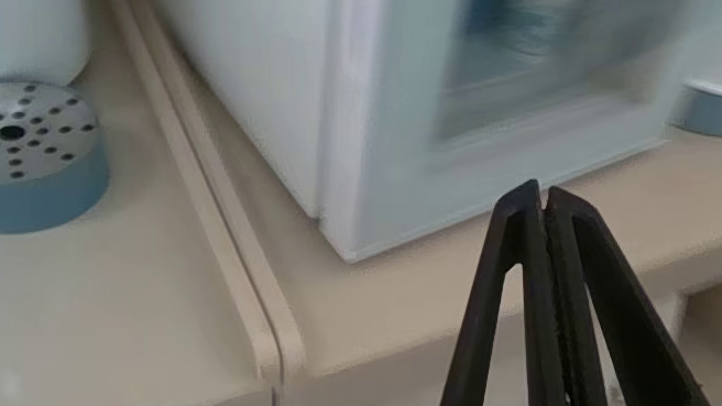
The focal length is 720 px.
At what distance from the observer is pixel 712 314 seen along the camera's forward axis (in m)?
1.172

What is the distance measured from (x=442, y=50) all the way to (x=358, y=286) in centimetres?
19.7

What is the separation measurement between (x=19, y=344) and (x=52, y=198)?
0.110m

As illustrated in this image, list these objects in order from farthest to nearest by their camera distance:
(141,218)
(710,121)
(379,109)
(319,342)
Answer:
1. (710,121)
2. (141,218)
3. (319,342)
4. (379,109)

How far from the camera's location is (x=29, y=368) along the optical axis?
0.478m

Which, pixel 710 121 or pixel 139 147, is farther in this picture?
pixel 710 121

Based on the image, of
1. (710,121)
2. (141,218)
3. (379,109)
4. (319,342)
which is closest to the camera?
(379,109)

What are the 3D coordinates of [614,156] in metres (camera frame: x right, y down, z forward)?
(0.246, -0.047, 0.667)

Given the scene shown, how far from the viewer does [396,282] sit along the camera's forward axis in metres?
0.557

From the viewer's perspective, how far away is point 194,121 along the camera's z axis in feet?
2.063

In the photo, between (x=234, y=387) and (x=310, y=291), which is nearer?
(x=234, y=387)

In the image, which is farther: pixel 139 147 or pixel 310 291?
pixel 139 147

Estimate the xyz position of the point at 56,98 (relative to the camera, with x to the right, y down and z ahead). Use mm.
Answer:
(-228, -80, 597)

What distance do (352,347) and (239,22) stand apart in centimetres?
26.2

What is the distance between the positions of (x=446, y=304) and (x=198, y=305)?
0.178 meters

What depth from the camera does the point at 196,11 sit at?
0.649m

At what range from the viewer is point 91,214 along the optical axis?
1.884 feet

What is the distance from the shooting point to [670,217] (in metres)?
0.648

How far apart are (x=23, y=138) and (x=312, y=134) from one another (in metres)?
0.209

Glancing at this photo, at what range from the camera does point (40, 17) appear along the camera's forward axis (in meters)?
0.616

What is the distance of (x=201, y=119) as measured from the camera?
0.633 meters

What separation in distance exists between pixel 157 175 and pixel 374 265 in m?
0.191

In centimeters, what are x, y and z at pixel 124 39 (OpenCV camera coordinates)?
(-21.2, -15.1, 71.1)
